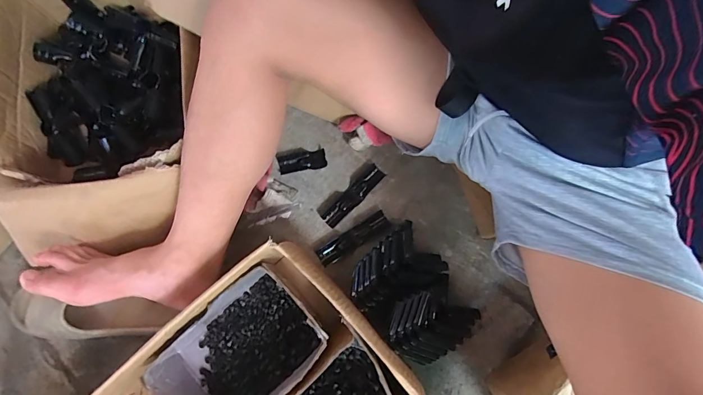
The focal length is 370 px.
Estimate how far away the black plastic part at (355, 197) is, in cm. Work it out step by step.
Edge pixels: (324, 220), (378, 167)
Actual size ~ 12.9 cm
Apparent size = sqrt((378 - 324)**2 + (220 - 167)**2) = 76 px
Distance = focal length * actual size / apparent size = 370 * 12.9 / 76 = 62.8 cm
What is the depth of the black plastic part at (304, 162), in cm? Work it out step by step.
Edge pixels: (277, 162), (325, 155)
Actual size ~ 8.4 cm
Apparent size = sqrt((325 - 277)**2 + (162 - 155)**2) = 49 px
Distance = focal length * actual size / apparent size = 370 * 8.4 / 49 = 63.4 cm
